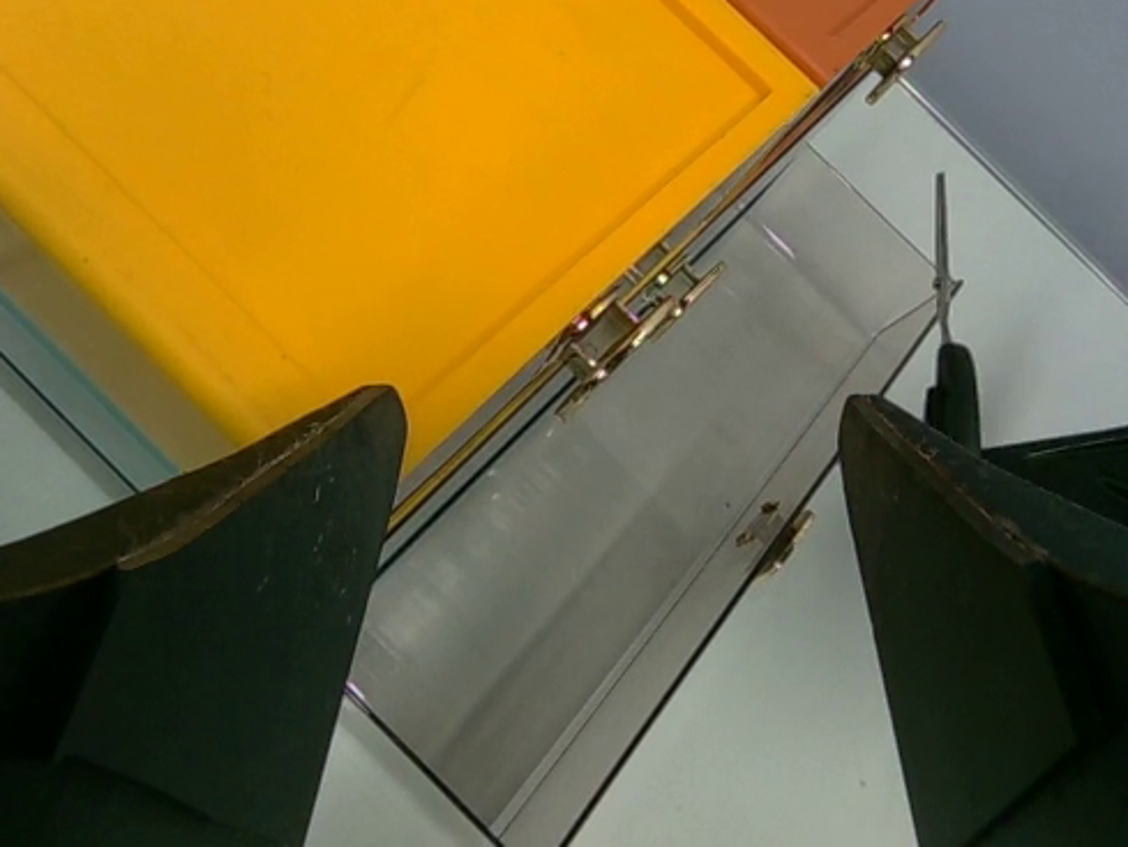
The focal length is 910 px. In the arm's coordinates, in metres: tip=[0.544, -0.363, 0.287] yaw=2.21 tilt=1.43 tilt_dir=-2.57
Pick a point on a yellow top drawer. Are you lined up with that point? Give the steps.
Yellow top drawer: pixel (342, 86)
Where the gripper would land, going straight down: (566, 461)
Gap right in the image ~ -0.053 m
Gap up in the image ~ 0.074 m
Image right, in the arm's axes = (cos(yaw), sin(yaw)) = (cos(2.21), sin(2.21)) = (-0.597, 0.803)
Image up, in the arm's axes = (-sin(yaw), cos(yaw)) = (-0.803, -0.597)
Move = gap right * image right + gap up * image up = -0.053 * (-0.597, 0.803) + 0.074 * (-0.803, -0.597) = (-0.028, -0.087) m
New position = tip + move = (0.544, -0.363) + (-0.028, -0.087) = (0.516, -0.450) m
Distance to move = sqrt((-0.028)**2 + (-0.087)**2) = 0.091 m
Lined up (within 0.02 m)? 0.091 >= 0.02, so no
